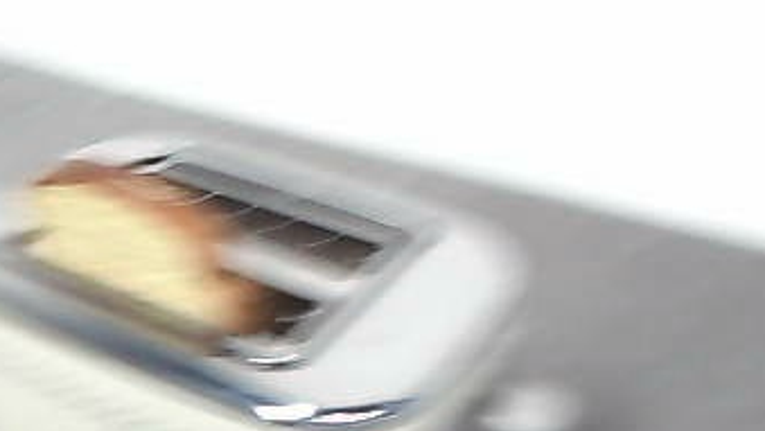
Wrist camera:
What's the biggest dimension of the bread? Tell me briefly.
It measures roughly 0.110 metres.
